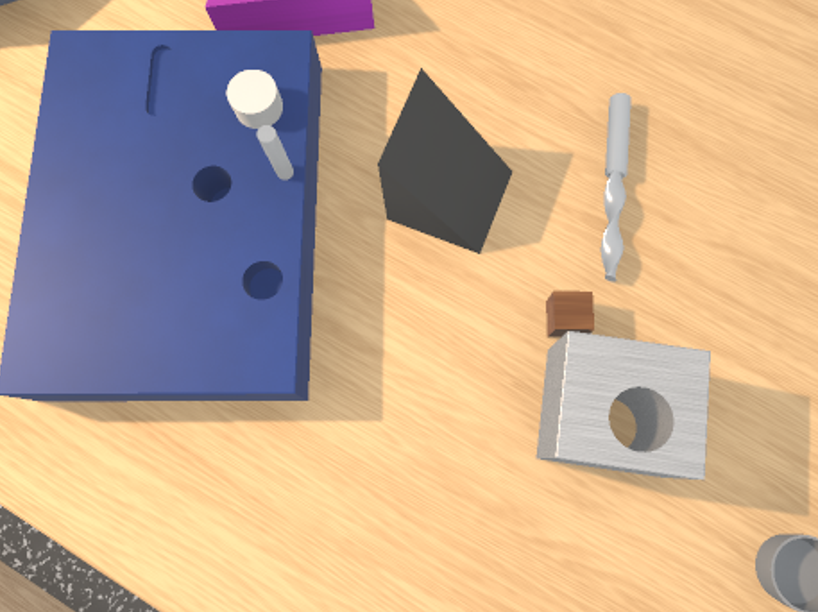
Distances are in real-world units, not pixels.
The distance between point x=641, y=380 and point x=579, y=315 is 0.053 metres.
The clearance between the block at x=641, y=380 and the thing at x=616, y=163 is 0.044 metres.
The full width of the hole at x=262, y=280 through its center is 0.021 metres.
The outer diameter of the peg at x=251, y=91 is 0.026 metres.
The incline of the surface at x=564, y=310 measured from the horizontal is 1 degree.
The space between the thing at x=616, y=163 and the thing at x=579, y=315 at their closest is 0.016 metres.
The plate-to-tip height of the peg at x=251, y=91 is 0.015 metres.
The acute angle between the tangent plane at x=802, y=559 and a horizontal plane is 0 degrees.
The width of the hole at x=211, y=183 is 0.021 metres.
